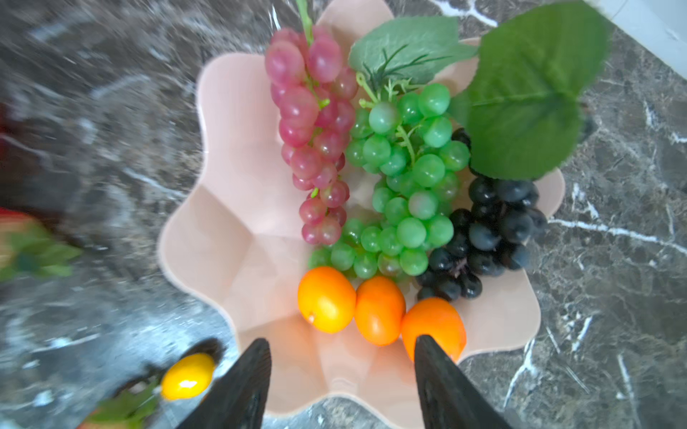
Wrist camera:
[INFO] distance point 596,40 to the pale pink fruit bowl located at 230,207: 199 mm
[INFO] 3D dist point 274,144 to point 496,36: 147 mm
[INFO] camera depth of the pale pink fruit bowl located at 230,207: 159 mm
[INFO] camera proximity point 324,327 vs point 596,40: point 596,40
[INFO] d_depth(point 274,144, point 351,115): 33 mm
[INFO] depth to point 443,358: 79 mm
[INFO] camera range to point 496,36: 128 mm
